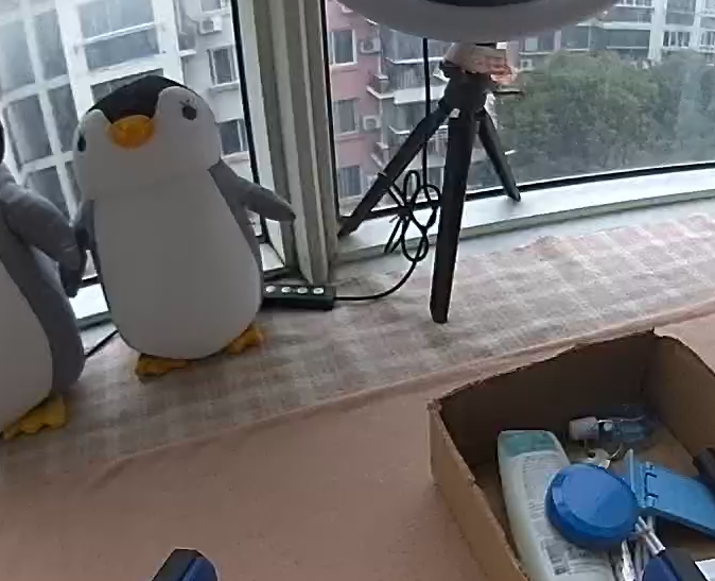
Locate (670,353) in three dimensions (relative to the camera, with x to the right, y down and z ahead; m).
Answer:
(0.194, 0.035, 0.371)

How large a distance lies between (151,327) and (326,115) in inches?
8.41

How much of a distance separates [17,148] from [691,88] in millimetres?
679

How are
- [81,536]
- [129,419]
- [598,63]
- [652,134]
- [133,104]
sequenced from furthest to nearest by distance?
[652,134] → [598,63] → [129,419] → [133,104] → [81,536]

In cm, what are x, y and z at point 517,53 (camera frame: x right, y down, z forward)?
(14.5, -22.9, 58.2)

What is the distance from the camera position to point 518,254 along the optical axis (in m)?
0.588

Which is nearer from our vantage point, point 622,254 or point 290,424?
point 290,424

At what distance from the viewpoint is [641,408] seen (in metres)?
0.395

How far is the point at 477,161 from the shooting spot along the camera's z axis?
2.014ft

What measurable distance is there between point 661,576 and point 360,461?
1.017 feet

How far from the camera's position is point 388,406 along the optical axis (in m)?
0.433

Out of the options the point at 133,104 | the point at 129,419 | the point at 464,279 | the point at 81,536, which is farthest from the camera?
the point at 464,279

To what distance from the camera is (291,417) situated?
0.430 metres

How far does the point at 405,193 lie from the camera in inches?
20.56

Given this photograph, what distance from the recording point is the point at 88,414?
0.455m

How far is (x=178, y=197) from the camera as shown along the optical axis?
0.429m

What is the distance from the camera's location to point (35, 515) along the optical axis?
0.373 metres

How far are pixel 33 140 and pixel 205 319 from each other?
8.48 inches

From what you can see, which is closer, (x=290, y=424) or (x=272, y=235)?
(x=290, y=424)

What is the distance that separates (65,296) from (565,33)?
503 millimetres

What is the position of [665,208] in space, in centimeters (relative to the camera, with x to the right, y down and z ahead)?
(33.4, -9.8, 65.8)

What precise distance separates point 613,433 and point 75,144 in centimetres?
39.9

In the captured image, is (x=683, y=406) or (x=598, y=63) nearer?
(x=683, y=406)
